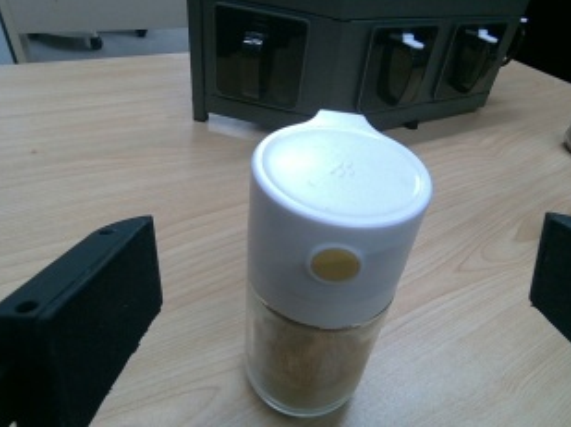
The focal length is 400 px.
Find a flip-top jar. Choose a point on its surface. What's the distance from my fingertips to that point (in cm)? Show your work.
Where the fingertips would meet: at (337, 232), depth ~ 11.4 cm
Flip-top jar: at (333, 261), depth ~ 15.7 cm
Forward = object depth - fingertip depth = 15.7 - 11.4 = 4.3 cm
Right of the fingertips ~ 0.2 cm
Down from the fingertips ~ 1.4 cm
Total distance = sqrt(forward**2 + right**2 + down**2) = sqrt(4.3**2 + 0.2**2 + 1.4**2) = 4.5 cm
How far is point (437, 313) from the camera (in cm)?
30.8
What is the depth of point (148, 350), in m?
0.258
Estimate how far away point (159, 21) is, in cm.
165.7
